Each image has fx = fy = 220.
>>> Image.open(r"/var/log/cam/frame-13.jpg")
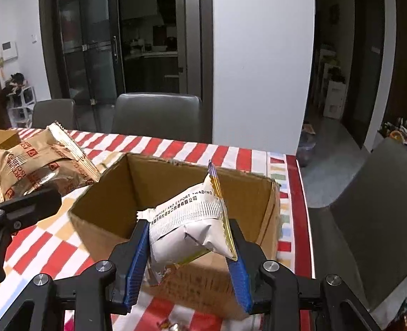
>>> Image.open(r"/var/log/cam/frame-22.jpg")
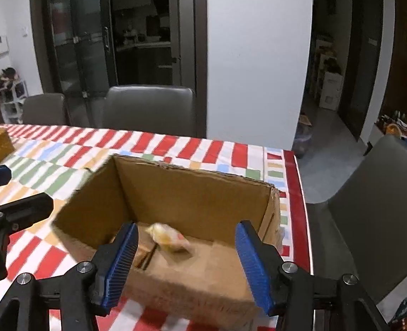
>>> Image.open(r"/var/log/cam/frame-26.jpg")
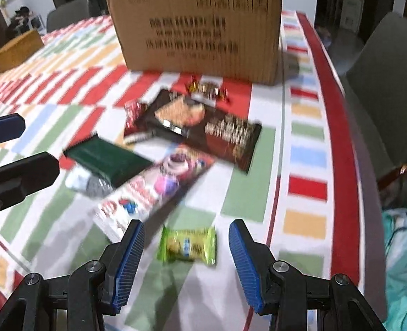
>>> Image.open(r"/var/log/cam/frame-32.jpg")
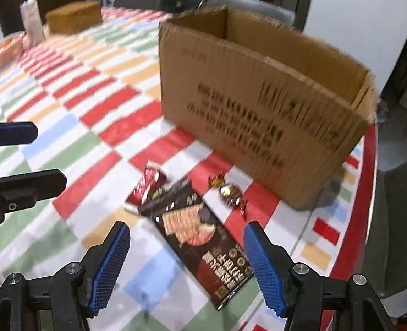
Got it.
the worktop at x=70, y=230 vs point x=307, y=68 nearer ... worktop at x=70, y=230
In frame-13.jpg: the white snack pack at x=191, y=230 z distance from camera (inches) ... 4
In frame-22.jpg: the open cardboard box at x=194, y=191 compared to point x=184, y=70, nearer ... open cardboard box at x=194, y=191
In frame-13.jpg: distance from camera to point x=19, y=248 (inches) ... 12
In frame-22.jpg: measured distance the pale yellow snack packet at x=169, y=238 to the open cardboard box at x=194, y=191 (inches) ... 4
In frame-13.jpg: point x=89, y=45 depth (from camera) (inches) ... 56
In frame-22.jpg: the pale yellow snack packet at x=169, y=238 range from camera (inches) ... 13
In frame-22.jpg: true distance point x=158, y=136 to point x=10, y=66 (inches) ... 89
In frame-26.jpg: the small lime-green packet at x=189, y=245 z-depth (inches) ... 6
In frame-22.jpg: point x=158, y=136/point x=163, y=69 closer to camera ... point x=158, y=136
